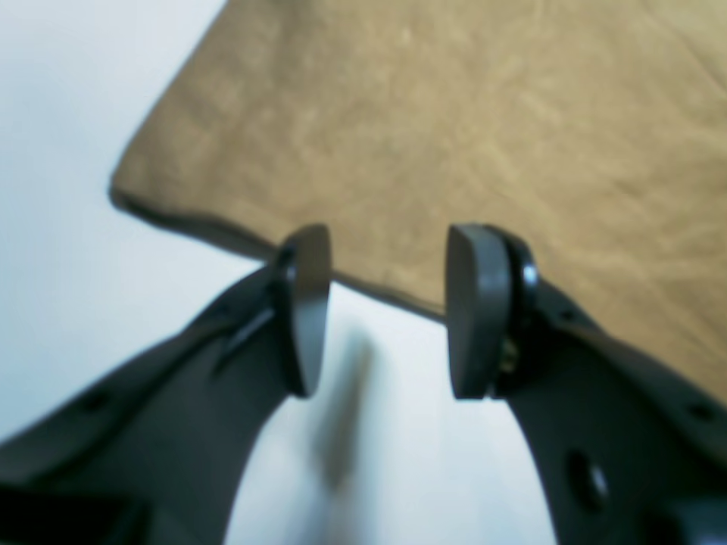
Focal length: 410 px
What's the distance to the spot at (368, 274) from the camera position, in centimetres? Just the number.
16
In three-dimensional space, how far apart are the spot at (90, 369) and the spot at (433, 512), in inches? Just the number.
5
